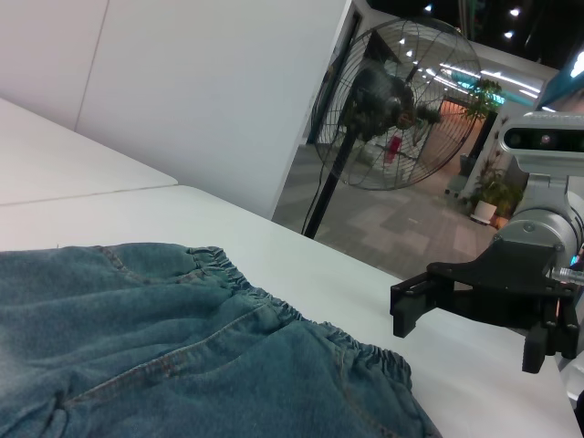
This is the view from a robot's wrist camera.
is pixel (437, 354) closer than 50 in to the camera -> Yes
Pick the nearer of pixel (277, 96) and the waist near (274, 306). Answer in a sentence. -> Between pixel (277, 96) and the waist near (274, 306), the one that comes first in depth is the waist near (274, 306).
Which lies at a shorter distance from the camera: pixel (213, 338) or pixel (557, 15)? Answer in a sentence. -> Of pixel (213, 338) and pixel (557, 15), the lower depth value goes to pixel (213, 338).
